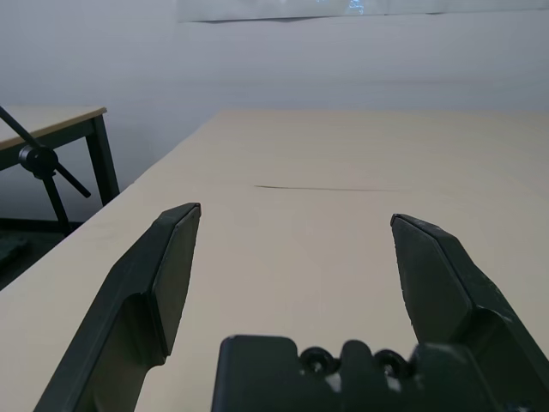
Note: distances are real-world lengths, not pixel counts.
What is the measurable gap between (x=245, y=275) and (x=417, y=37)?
3.293ft

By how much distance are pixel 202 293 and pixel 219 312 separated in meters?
0.026

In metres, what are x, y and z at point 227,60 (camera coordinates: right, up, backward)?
(-0.158, 0.515, -1.198)

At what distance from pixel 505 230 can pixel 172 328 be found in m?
0.342

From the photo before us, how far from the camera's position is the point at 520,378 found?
6.6 cm

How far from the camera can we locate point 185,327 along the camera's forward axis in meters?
0.238

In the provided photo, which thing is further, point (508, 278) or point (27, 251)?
point (27, 251)

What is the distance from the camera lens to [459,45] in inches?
38.30

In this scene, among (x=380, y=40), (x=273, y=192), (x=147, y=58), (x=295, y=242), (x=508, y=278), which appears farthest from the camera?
(x=147, y=58)

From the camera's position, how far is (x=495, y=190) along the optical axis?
1.317 ft

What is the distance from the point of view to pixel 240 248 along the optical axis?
1.071ft

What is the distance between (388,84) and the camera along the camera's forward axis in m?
1.061

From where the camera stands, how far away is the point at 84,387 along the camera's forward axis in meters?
0.058

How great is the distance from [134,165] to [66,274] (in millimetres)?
1365

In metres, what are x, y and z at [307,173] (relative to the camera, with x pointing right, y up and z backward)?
(0.051, 0.046, -0.492)

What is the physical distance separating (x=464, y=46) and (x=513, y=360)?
45.24 inches

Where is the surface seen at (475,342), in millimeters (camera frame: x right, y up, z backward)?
(48, -32, -78)

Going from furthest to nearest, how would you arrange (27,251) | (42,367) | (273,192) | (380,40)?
(27,251), (380,40), (273,192), (42,367)

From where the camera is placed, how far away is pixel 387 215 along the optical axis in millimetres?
365

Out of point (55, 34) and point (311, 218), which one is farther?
point (55, 34)

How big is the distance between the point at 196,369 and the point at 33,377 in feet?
0.327

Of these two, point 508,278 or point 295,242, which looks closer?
point 508,278

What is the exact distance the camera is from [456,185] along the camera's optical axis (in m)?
0.419
